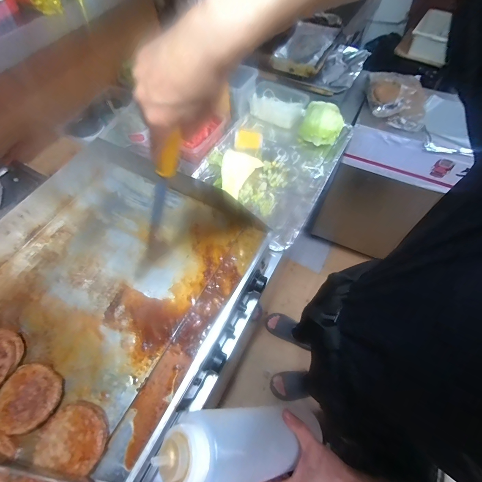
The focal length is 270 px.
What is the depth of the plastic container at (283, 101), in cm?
99.3
